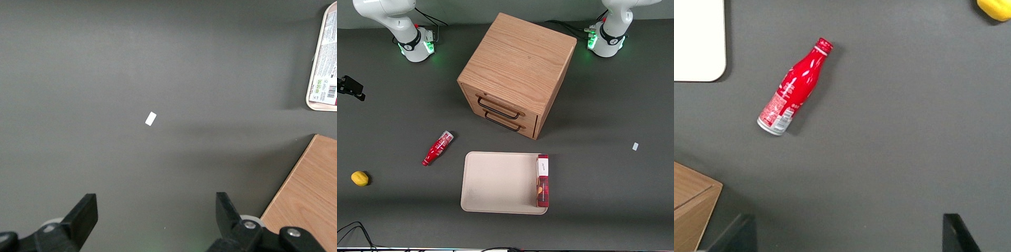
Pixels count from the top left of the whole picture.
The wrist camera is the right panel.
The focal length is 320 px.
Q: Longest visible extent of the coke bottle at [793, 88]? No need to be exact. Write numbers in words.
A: seven inches
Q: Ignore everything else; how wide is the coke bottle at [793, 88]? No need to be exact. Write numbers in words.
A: two inches
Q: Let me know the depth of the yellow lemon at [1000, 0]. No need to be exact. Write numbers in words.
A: twenty inches
